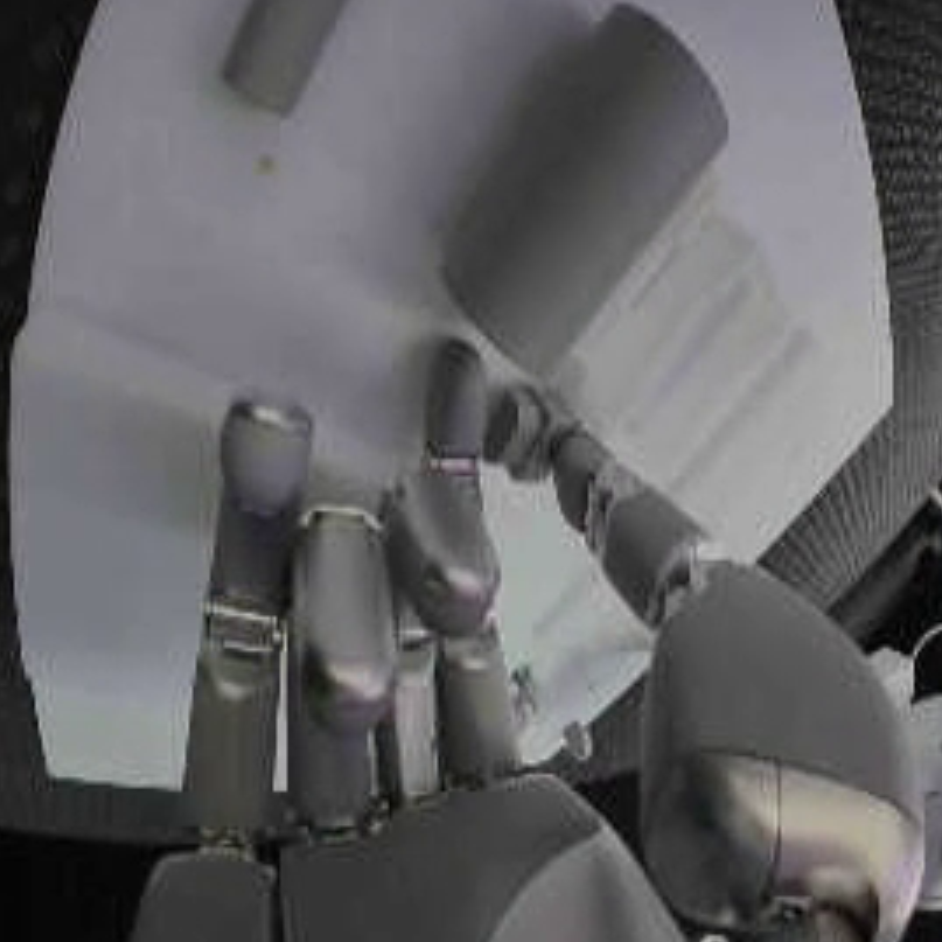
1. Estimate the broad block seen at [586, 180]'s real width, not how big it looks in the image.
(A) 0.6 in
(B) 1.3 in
(B) 1.3 in
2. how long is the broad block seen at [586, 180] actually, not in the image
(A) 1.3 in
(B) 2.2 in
(B) 2.2 in
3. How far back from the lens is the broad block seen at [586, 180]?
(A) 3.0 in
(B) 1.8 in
(A) 3.0 in
